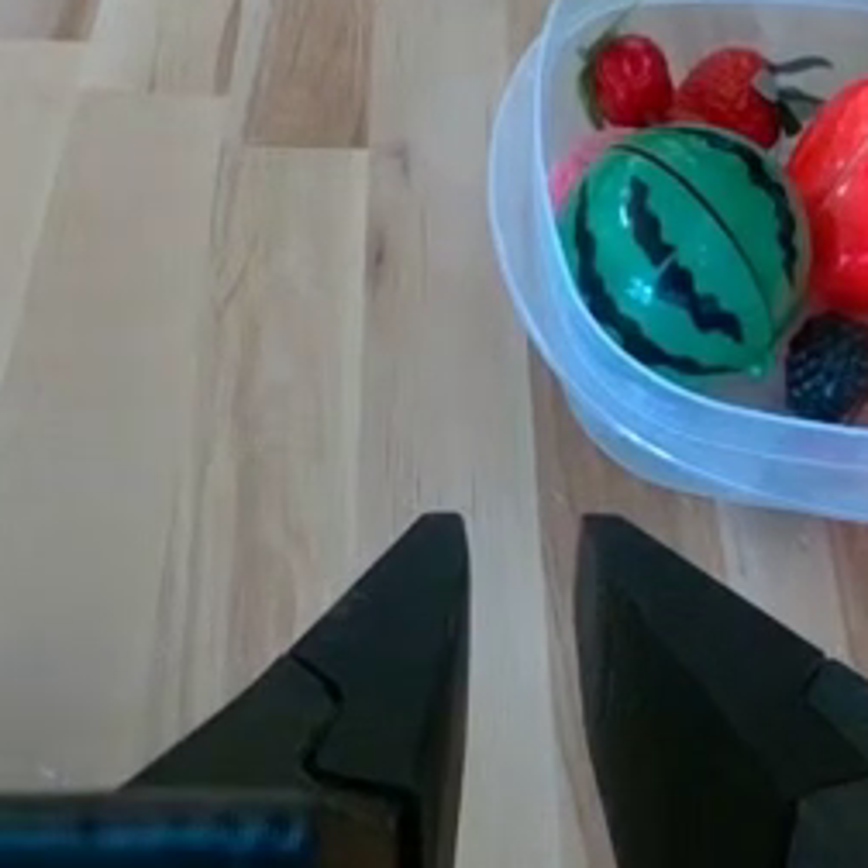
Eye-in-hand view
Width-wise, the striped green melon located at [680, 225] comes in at 2.0 inches.
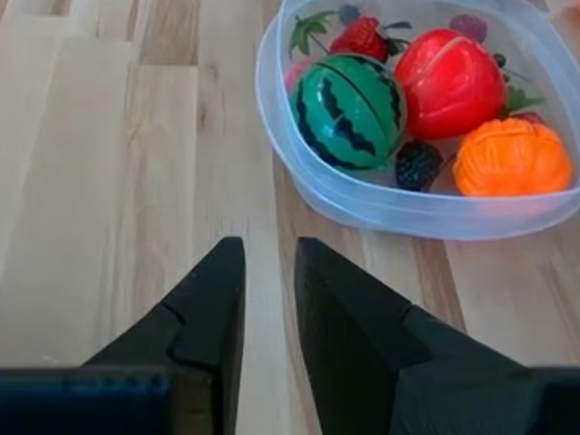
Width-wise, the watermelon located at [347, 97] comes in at 1.9 inches.
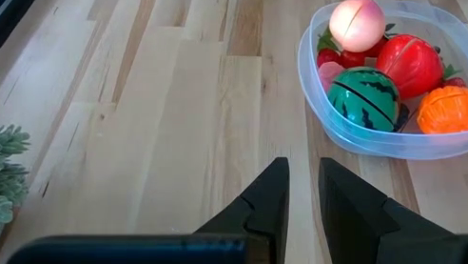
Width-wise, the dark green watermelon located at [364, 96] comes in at 2.2 inches.
